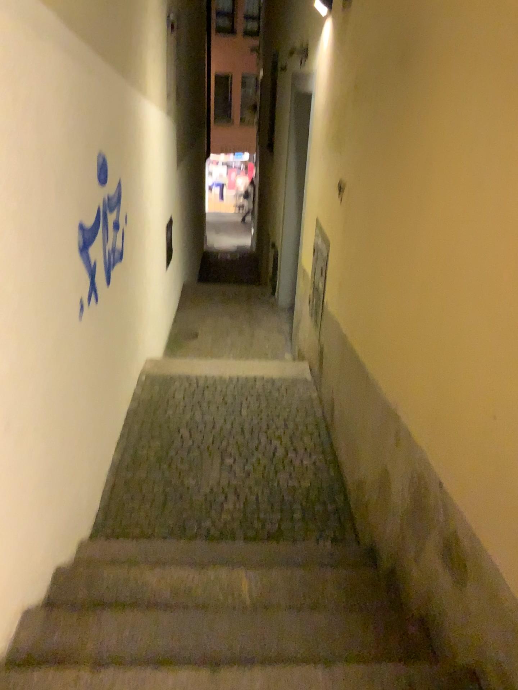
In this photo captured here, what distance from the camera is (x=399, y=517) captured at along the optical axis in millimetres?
2188

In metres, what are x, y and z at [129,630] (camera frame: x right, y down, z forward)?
(-0.36, 0.82, 1.61)

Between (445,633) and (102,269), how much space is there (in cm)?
215

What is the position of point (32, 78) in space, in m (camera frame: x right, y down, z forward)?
(-0.66, -0.76, 1.68)

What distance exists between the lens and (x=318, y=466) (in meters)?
3.39

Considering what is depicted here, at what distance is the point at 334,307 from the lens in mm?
3818

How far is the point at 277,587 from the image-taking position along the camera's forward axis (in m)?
2.02

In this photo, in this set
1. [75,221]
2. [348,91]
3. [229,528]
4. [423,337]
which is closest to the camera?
[423,337]

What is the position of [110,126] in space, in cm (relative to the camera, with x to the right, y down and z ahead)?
(-76, -109, 297)

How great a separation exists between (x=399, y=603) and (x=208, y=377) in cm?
269

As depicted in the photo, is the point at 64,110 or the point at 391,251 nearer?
the point at 64,110

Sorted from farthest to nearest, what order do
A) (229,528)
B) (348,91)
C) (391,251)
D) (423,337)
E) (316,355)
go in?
(316,355), (348,91), (229,528), (391,251), (423,337)

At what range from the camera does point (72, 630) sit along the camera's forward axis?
1.62m

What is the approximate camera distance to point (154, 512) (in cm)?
286

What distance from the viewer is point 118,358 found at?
11.3 ft

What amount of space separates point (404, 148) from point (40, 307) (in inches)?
59.5

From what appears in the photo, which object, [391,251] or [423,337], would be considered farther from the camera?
[391,251]

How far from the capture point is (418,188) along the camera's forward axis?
211 centimetres

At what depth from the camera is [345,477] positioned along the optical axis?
128 inches

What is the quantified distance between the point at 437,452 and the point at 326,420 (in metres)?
2.08

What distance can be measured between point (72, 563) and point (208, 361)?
268 cm

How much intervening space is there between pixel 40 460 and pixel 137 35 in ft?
9.89

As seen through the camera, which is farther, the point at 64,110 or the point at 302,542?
the point at 302,542
